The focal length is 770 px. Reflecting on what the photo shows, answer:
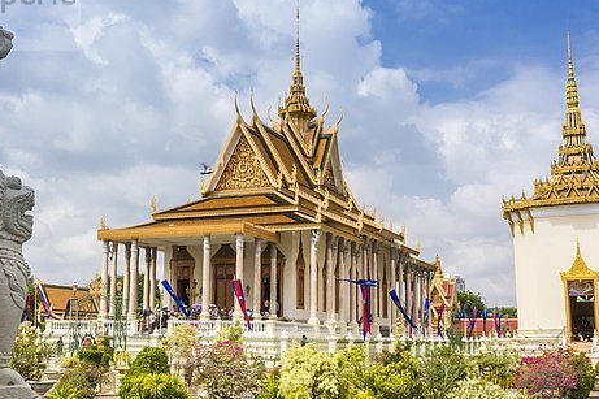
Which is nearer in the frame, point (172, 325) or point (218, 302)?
point (172, 325)

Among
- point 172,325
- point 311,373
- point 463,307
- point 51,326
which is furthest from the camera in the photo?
point 463,307

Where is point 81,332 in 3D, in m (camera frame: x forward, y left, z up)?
(27.99, 8.03, -4.88)

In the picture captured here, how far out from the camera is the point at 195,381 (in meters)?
12.8

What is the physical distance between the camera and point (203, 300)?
1084 inches

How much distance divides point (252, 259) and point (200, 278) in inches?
106

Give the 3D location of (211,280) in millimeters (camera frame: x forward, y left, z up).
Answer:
(31402, 3625, -3305)

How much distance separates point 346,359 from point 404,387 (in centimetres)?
100

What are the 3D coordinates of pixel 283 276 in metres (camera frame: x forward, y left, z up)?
(31.18, 0.64, -3.11)

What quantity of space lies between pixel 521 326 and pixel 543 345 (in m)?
6.53

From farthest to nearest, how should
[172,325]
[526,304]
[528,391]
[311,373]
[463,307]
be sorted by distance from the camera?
[463,307], [526,304], [172,325], [528,391], [311,373]

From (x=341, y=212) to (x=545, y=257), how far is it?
33.9ft

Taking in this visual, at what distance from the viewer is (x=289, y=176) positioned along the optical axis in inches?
1288

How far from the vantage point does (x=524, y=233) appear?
38.1m

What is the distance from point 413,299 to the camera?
1744 inches

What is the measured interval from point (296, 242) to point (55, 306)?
22.1 metres

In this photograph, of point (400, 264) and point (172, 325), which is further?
point (400, 264)

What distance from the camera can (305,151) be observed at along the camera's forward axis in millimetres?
37583

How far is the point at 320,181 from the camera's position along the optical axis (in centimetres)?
3582

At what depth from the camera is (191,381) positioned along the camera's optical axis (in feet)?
47.2

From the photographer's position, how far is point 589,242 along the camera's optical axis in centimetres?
3666

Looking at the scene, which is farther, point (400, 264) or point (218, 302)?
point (400, 264)

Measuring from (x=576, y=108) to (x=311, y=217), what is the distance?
19.3 metres
